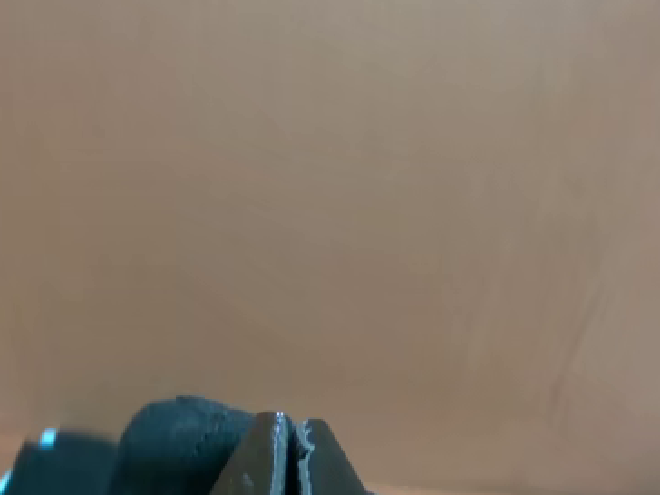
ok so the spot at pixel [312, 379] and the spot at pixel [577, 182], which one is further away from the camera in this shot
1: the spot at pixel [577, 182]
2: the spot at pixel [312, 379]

2

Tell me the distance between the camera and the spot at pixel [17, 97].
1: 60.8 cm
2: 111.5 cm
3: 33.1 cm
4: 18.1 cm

1

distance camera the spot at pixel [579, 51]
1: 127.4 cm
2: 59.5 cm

2

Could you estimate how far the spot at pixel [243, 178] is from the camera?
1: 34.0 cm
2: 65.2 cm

2

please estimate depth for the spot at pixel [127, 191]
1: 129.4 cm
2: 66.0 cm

2

